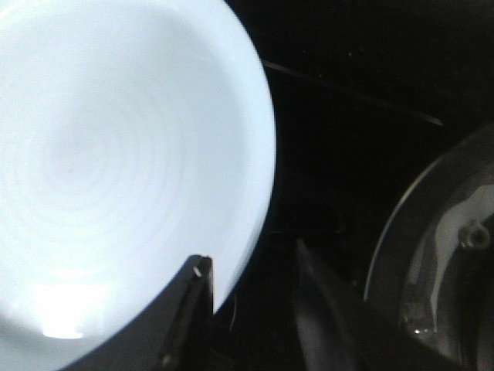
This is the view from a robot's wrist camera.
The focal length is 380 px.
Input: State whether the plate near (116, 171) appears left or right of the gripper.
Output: left
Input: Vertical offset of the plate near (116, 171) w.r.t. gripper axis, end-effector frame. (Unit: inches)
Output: up 0.5
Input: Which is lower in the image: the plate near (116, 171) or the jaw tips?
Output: the jaw tips
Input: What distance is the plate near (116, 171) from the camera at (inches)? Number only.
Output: 6.7
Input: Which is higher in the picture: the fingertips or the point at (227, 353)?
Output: the fingertips
